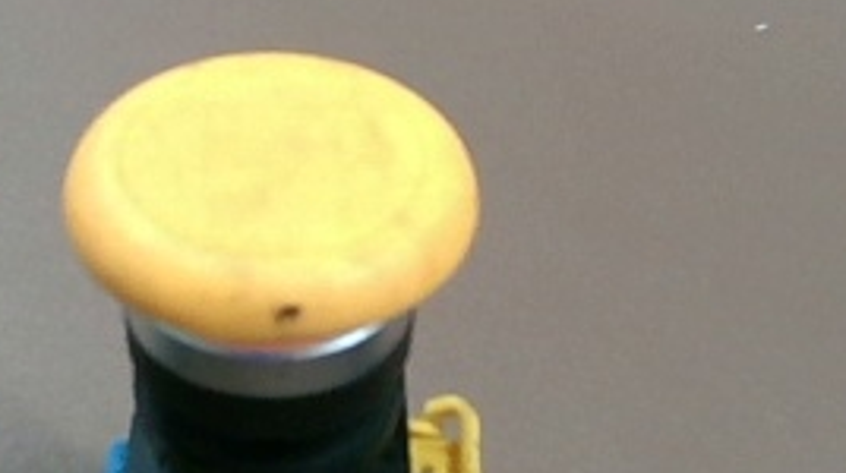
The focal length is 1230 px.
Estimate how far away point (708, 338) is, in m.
0.20
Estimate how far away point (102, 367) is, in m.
0.19
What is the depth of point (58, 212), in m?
0.22
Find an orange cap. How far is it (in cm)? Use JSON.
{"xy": [254, 197], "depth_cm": 10.7}
